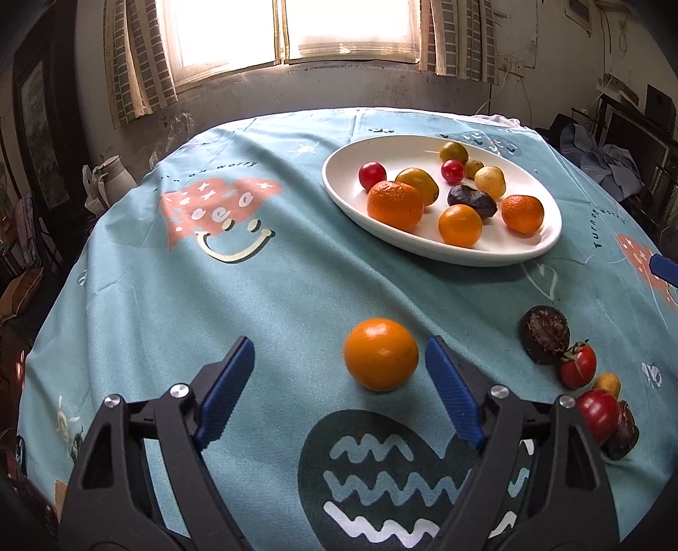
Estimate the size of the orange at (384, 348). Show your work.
Actual span ≈ 3.6 cm
Opposite edges: (357, 382), (403, 326)
Span in the image = √((403 - 357)² + (382 - 326)²) = 72 px
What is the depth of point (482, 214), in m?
0.21
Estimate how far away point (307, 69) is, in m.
0.80
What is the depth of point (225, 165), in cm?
34.2
